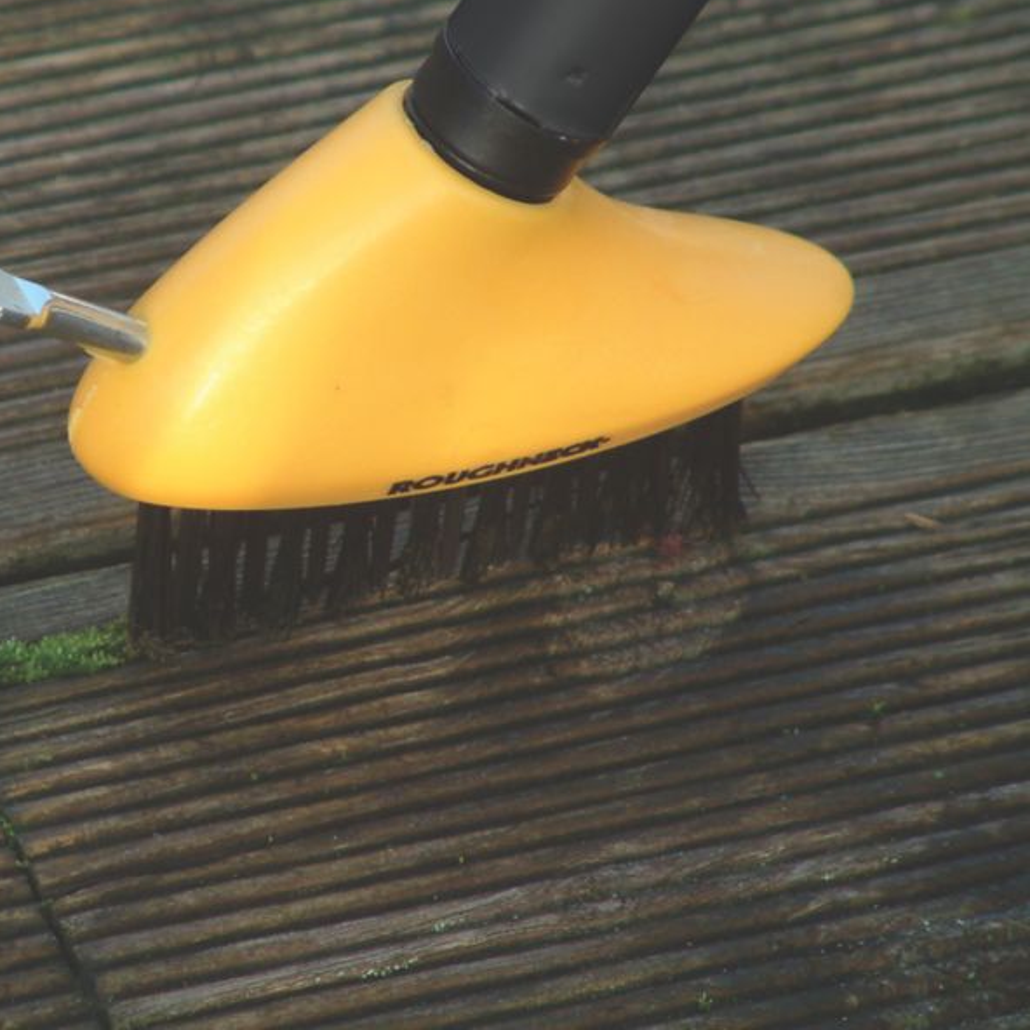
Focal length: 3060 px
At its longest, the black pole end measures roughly 4.3 cm.
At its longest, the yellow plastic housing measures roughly 18.4 cm.
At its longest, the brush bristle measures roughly 15.5 cm.
